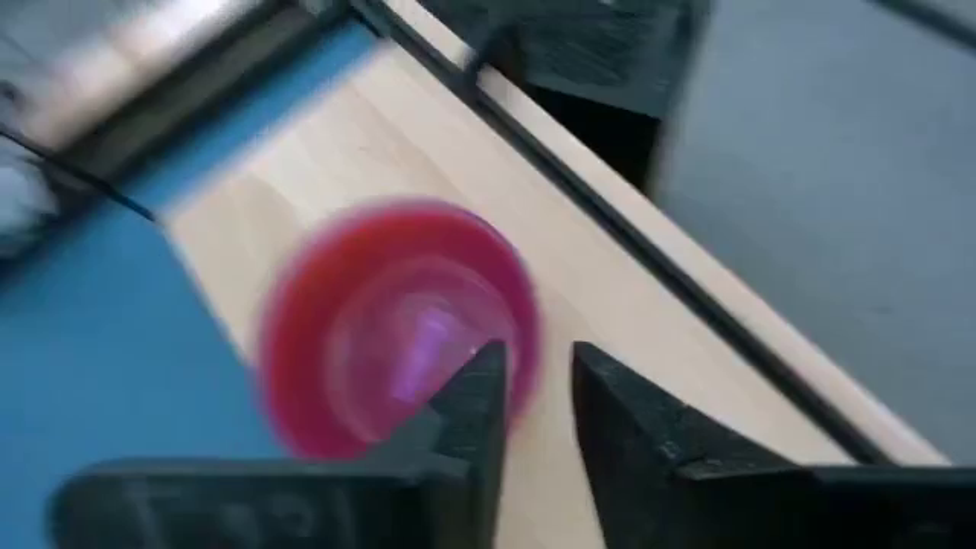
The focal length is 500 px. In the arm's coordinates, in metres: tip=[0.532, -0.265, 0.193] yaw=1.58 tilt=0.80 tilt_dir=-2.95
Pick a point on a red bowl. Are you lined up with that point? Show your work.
Red bowl: pixel (401, 290)
Going straight down, the gripper lands at: (569, 435)
Error right in the picture ≈ -0.075 m
Error up in the picture ≈ 0.066 m
Picture right, in the arm's axes = (cos(yaw), sin(yaw)) = (cos(1.58), sin(1.58)) = (-0.009, 1.000)
Picture up, in the arm's axes = (-sin(yaw), cos(yaw)) = (-1.000, -0.009)
Move = error right × picture right + error up × picture up = -0.075 × (-0.009, 1.000) + 0.066 × (-1.000, -0.009) = (-0.065, -0.076) m
Target = tip + move = (0.532, -0.265) + (-0.065, -0.076) = (0.467, -0.341) m
Length of the move = √((-0.065)² + (-0.076)²) = 0.100 m
Lined up (within 0.02 m)? 0.100 ≥ 0.02, so no
